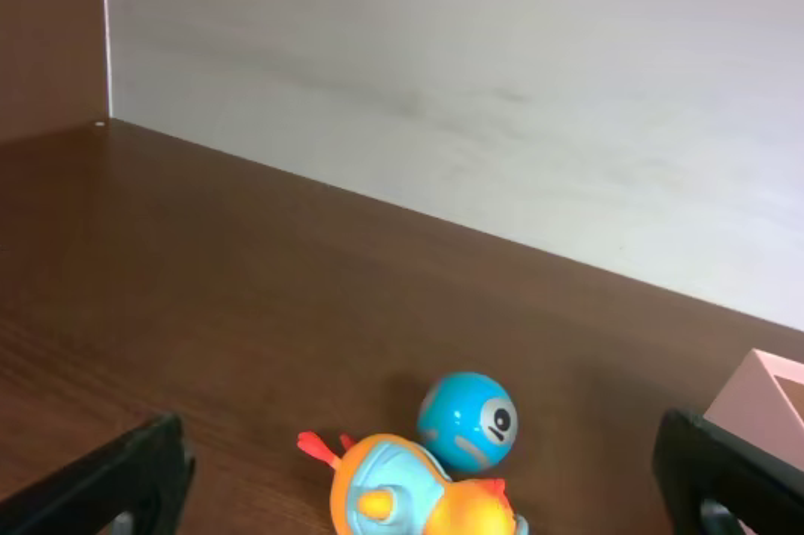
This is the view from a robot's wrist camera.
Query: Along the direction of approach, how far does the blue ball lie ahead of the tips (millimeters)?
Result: 140 mm
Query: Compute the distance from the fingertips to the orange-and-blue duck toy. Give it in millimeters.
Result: 146 mm
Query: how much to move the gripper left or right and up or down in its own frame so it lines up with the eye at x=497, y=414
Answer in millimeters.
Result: 40 mm right; 127 mm down
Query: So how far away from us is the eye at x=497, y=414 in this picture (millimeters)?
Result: 278 mm
